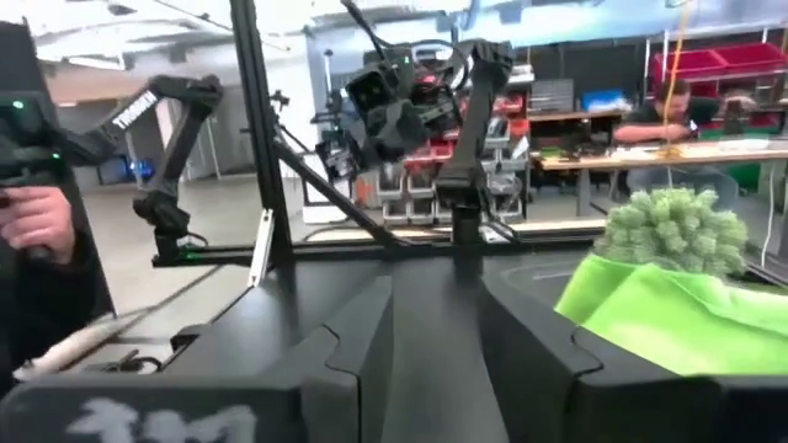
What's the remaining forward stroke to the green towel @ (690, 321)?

13.4 centimeters

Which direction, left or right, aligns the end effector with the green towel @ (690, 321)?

right

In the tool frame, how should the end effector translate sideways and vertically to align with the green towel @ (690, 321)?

18.9 centimeters to the right, 10.2 centimeters down

